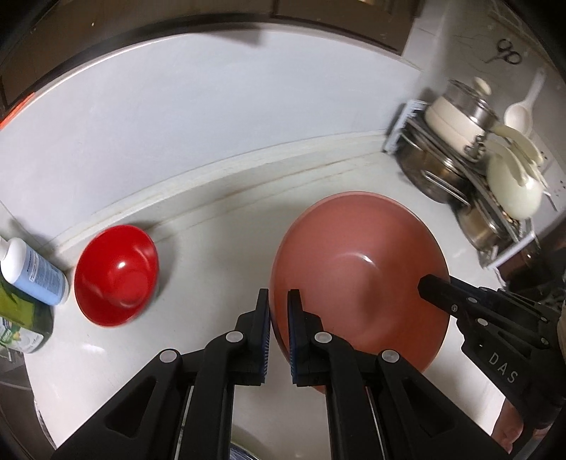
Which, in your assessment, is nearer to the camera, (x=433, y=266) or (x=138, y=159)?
(x=433, y=266)

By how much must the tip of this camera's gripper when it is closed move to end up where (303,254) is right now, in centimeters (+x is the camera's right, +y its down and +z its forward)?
(1.5, -2.5, 1.4)

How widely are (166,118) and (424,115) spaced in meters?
0.51

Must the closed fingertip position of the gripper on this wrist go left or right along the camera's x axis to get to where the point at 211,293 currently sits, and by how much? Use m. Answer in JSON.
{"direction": "left", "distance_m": 0.085}

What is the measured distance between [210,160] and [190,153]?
34 millimetres

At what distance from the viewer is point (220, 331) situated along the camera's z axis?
9.02 inches

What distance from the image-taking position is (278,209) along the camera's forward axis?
0.33 metres

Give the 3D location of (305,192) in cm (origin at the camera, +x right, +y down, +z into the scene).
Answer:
(4.1, -8.0, 35.9)

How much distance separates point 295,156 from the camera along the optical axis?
0.34 meters

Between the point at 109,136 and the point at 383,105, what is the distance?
0.47 meters

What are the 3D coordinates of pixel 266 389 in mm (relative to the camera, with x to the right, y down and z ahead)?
(-15, 166, 201)

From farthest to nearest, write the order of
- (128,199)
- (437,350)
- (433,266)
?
(128,199), (433,266), (437,350)

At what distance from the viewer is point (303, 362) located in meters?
0.07

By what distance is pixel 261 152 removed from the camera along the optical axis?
0.31 metres

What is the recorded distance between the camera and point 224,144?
0.27m

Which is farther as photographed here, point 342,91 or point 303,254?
point 342,91

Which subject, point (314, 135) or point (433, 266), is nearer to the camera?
point (433, 266)

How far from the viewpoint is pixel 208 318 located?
23.5cm

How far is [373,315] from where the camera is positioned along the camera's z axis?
0.485ft

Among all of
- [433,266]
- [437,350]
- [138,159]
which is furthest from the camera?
[138,159]

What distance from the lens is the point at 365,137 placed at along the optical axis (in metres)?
0.41

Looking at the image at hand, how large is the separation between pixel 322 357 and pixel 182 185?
0.28 meters

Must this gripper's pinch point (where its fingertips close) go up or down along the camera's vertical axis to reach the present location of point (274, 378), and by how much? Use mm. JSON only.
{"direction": "down", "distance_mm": 121}

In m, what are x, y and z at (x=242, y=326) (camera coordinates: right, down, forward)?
(-0.016, 0.037, 0.087)

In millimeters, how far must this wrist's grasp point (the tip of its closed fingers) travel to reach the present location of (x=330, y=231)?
57

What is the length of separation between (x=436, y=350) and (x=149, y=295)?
0.24m

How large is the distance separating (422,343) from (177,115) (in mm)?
308
